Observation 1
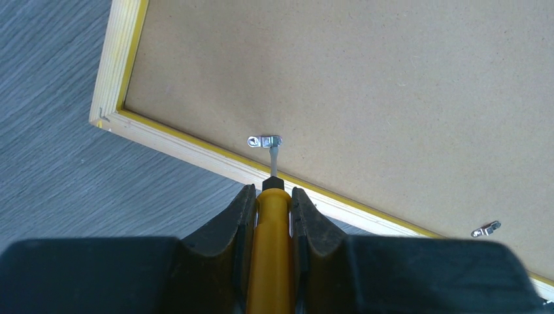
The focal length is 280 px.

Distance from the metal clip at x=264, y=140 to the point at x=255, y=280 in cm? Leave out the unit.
12.1
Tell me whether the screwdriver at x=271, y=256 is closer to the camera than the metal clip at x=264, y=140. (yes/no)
yes
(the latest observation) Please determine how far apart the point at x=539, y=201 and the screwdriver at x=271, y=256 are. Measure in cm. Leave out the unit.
24.4
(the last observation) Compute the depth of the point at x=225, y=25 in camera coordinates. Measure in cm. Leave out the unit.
17.2
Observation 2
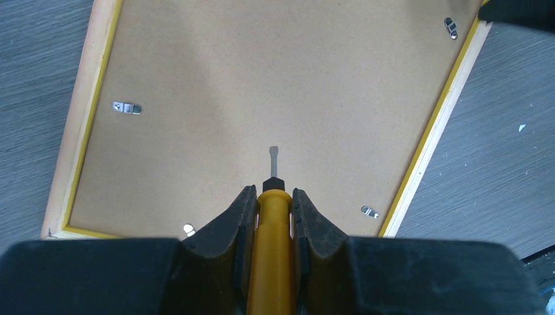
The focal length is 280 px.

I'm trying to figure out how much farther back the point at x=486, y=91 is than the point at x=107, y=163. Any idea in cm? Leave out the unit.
5.7
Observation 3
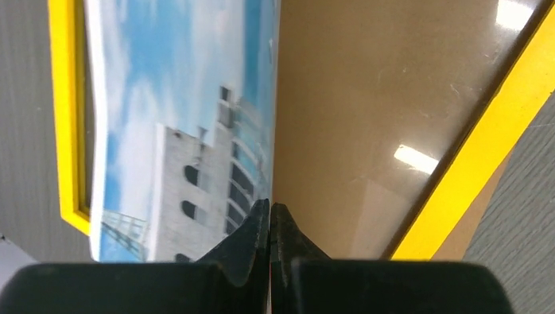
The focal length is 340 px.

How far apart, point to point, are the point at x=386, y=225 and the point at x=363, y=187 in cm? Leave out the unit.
3.3
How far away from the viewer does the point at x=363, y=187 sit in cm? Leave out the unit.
23.6
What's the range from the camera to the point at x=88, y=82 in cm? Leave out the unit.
30.6
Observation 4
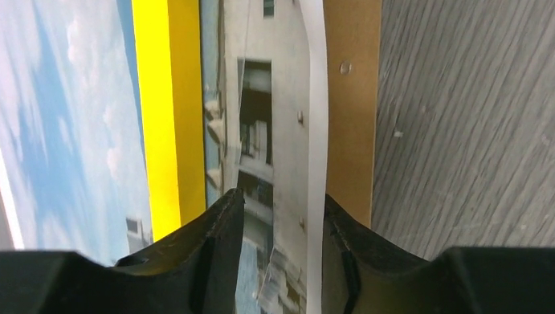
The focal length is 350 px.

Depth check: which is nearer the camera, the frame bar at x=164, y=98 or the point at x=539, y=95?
point at x=539, y=95
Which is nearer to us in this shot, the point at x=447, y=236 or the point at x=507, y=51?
point at x=507, y=51
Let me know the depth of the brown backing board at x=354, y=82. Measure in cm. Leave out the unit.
13.7
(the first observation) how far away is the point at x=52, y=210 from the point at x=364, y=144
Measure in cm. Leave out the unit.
25.7
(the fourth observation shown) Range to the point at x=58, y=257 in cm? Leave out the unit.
3.4
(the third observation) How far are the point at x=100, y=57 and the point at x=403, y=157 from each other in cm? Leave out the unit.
24.2
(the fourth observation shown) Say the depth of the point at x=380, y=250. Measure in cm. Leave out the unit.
8.2
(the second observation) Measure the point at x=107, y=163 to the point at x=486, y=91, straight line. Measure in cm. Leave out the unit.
40.1
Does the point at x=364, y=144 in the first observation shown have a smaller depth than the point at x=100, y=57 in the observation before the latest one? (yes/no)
yes
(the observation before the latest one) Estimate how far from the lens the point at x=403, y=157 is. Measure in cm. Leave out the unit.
21.7
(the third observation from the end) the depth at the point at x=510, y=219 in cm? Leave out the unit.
36.9
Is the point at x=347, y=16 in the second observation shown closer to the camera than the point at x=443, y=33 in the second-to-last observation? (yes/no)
no
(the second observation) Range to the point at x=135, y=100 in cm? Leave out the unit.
24.8
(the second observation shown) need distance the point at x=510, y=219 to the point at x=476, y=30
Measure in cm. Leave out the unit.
25.0
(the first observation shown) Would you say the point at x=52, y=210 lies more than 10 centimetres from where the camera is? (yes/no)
yes
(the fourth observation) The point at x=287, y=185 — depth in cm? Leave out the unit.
14.7
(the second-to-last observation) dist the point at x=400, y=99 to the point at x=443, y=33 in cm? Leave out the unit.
4.1
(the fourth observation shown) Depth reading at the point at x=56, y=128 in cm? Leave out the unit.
22.9
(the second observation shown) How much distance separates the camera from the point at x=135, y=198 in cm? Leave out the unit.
26.8
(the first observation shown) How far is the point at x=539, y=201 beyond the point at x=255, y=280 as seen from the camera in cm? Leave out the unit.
12.9
